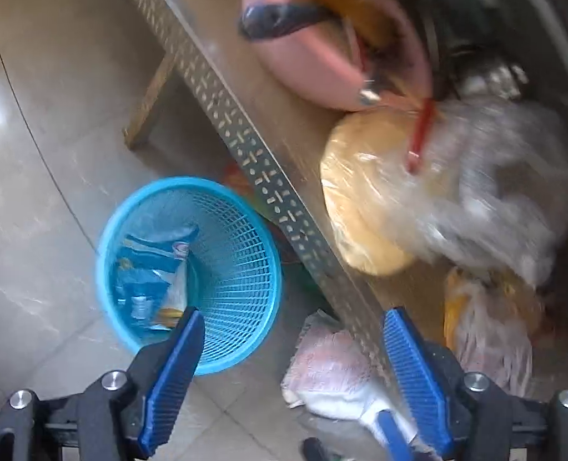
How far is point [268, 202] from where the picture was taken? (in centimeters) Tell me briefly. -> From the viewpoint of this photo, point [268, 202] is 35.9 cm away.
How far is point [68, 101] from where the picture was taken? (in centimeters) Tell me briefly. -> From the viewpoint of this photo, point [68, 101] is 53.4 cm away.
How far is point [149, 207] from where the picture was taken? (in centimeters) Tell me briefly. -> From the viewpoint of this photo, point [149, 207] is 42.3 cm away.
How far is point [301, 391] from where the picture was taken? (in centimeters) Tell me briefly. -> From the viewpoint of this photo, point [301, 391] is 64.5 cm away.
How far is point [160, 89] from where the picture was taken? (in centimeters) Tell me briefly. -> From the viewpoint of this photo, point [160, 89] is 40.7 cm away.
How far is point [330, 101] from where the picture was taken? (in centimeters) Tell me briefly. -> From the viewpoint of this photo, point [330, 101] is 31.5 cm away.
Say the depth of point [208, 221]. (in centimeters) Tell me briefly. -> Point [208, 221] appears at a camera distance of 50.2 cm.
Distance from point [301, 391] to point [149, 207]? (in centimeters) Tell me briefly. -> A straight line from point [149, 207] to point [301, 391] would be 47.3 cm long.
